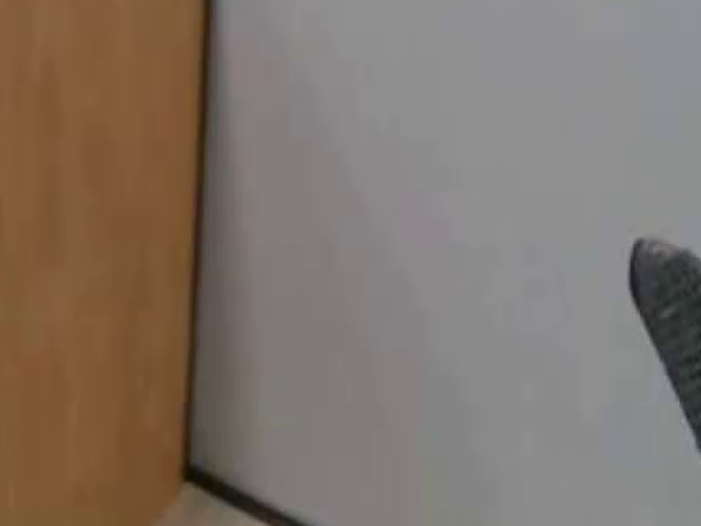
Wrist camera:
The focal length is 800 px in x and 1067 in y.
Prompt: Distance from camera: which is greater, the spot at pixel (375, 332) or the spot at pixel (53, 483)?
[A] the spot at pixel (53, 483)
[B] the spot at pixel (375, 332)
Response: [B]

Prompt: distance from camera to the spot at pixel (441, 96)?
[A] 37 centimeters
[B] 104 centimeters
[C] 22 centimeters
[D] 62 centimeters
Response: [D]

Prompt: Work out how far the spot at pixel (89, 249) is from the spot at pixel (126, 124).
[A] 5 centimeters
[B] 3 centimeters
[C] 8 centimeters
Response: [C]

Prompt: Estimate the camera's range to the spot at pixel (126, 124).
[A] 36 centimeters
[B] 59 centimeters
[C] 159 centimeters
[D] 97 centimeters
Response: [B]

Prompt: Say the depth of the spot at pixel (89, 249).
[A] 11 centimeters
[B] 19 centimeters
[C] 33 centimeters
[D] 57 centimeters
Response: [D]

Prompt: The spot at pixel (375, 332) to the spot at pixel (53, 483), how far?
[A] 8 centimeters
[B] 28 centimeters
[C] 15 centimeters
[D] 4 centimeters
Response: [B]

Prompt: Depth to the spot at pixel (10, 475), please.
[A] 25 centimeters
[B] 17 centimeters
[C] 54 centimeters
[D] 37 centimeters
Response: [C]

Prompt: Compute the depth of the spot at pixel (106, 139) in camera coordinates.
[A] 57 centimeters
[B] 14 centimeters
[C] 28 centimeters
[D] 114 centimeters
Response: [A]

